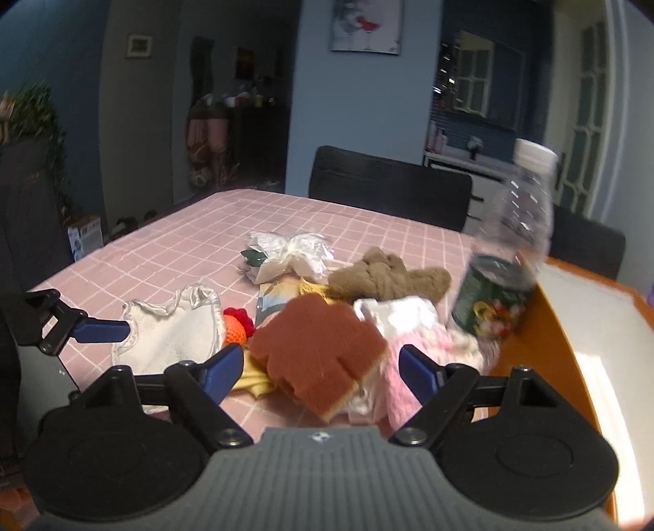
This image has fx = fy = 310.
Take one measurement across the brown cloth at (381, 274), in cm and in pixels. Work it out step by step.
Real span ≈ 13.3 cm
Opposite edges: (331, 273), (451, 277)
Span in pixels = √((451 - 331)² + (277 - 273)²) = 120 px
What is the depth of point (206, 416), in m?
0.068
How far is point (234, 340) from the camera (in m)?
0.242
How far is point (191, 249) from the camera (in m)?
0.442
